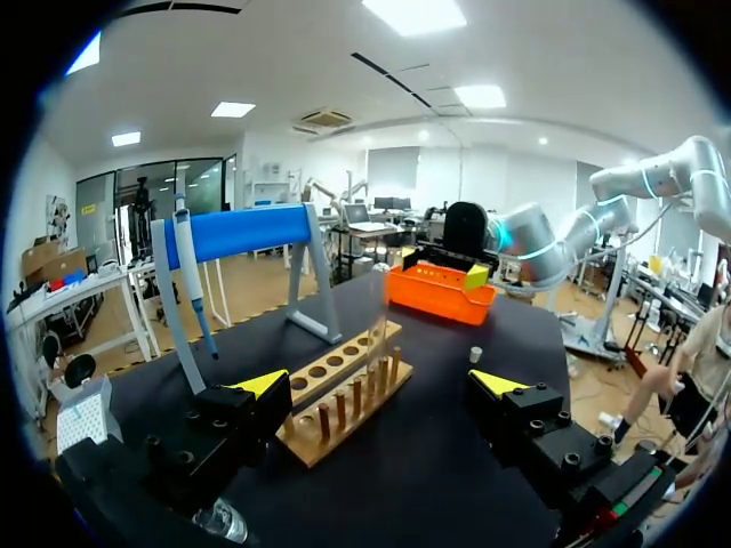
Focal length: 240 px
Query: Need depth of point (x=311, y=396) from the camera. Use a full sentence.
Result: The depth of point (x=311, y=396) is 13.1 in.
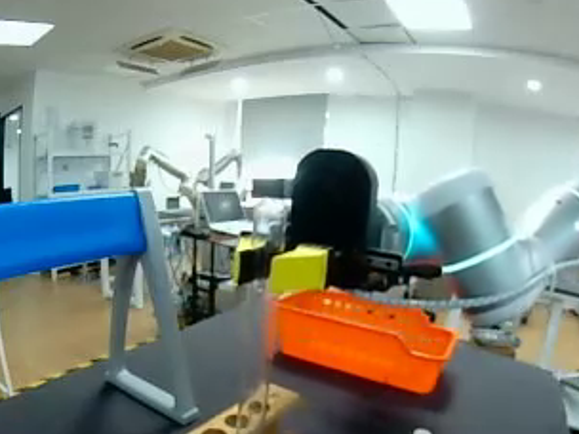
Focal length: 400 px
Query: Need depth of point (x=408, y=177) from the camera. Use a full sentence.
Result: The depth of point (x=408, y=177) is 207.3 in.
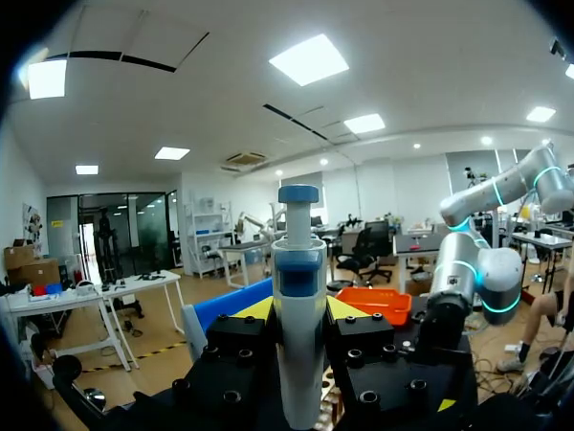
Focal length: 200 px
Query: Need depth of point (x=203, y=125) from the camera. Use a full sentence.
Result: The depth of point (x=203, y=125) is 105.1 in.
